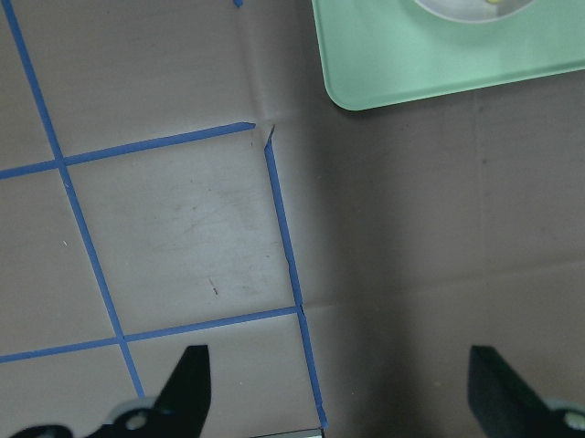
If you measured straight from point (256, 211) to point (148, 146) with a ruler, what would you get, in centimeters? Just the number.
14.3
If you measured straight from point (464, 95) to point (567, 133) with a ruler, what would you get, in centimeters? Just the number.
13.3
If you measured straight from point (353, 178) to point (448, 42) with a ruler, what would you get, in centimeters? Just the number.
17.9
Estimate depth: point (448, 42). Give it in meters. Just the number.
0.460
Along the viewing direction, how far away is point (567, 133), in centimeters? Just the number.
49.1
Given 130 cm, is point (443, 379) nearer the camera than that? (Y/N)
Y
